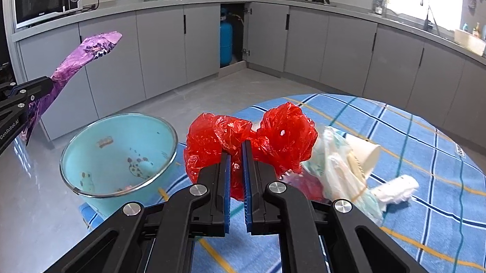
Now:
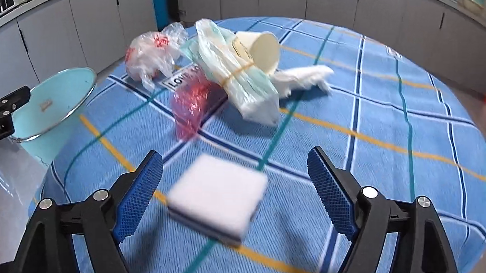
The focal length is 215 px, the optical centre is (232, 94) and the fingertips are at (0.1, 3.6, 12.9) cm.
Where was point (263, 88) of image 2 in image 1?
[372, 213]
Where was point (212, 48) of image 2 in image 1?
[336, 168]
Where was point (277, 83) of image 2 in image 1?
[380, 203]
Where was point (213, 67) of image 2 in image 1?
[336, 190]
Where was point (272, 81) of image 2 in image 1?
[378, 203]
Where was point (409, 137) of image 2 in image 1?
[459, 247]
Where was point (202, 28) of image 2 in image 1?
[327, 142]
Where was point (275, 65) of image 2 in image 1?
[371, 171]
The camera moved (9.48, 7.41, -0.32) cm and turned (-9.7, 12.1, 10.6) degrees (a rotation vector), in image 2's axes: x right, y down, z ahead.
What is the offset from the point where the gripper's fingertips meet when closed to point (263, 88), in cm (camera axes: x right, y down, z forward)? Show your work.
Same point in image 1: (372, 213)
Lens distortion: too large to triangulate
Estimated depth ≈ 21.0 cm
Right of the camera = (x − centre x) × depth / focal length = (263 − 232) × 21.0 / 215 = 3.0 cm
Down from the camera = (y − centre y) × depth / focal length = (88 − 94) × 21.0 / 215 = -0.6 cm
Offset = (right, down, depth) − fingertips = (3.0, -0.6, 21.0) − (0.1, 3.6, 12.9) = (2.9, -4.2, 8.1) cm
Between the fingers? no
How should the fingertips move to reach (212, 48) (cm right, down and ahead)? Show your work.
Same point in image 1: (336, 168)
Lens distortion: too large to triangulate
Estimated depth ≈ 22.9 cm
Right of the camera = (x − centre x) × depth / focal length = (212 − 232) × 22.9 / 215 = -2.1 cm
Down from the camera = (y − centre y) × depth / focal length = (48 − 94) × 22.9 / 215 = -4.9 cm
Offset = (right, down, depth) − fingertips = (-2.1, -4.9, 22.9) − (0.1, 3.6, 12.9) = (-2.2, -8.5, 10.0) cm
Between the fingers? no
